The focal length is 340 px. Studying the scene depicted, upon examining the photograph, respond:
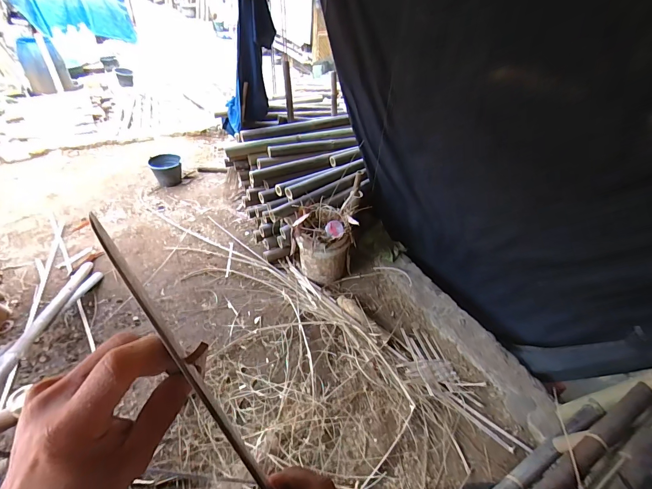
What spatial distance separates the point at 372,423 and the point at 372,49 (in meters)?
1.813

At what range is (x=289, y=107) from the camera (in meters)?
2.488

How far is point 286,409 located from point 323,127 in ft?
6.316

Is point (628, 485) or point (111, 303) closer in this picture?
point (628, 485)

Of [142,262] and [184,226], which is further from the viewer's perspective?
[184,226]

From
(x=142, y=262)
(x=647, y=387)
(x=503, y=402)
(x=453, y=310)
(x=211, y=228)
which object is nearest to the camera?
(x=647, y=387)

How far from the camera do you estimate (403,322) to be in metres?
1.813

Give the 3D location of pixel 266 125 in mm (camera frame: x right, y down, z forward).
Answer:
(-433, -868, 2460)

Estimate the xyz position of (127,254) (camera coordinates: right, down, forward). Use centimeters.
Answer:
(-123.8, 6.1, 210.1)

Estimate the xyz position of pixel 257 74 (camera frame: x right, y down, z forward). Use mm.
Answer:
(-446, -1105, 2194)

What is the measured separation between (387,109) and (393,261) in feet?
2.887

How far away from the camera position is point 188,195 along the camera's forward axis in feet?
8.818

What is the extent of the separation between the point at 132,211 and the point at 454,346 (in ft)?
7.693

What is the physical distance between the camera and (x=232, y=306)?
187.3cm

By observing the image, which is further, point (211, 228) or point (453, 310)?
point (211, 228)

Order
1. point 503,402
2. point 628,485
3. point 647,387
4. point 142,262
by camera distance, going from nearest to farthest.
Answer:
point 628,485 → point 647,387 → point 503,402 → point 142,262

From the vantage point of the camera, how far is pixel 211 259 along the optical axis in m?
2.130

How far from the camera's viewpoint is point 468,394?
1499mm

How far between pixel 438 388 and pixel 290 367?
0.681 metres

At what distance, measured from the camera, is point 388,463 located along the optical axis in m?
1.297

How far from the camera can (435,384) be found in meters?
1.513

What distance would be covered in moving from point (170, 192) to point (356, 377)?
206.4cm

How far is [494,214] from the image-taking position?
5.449 feet
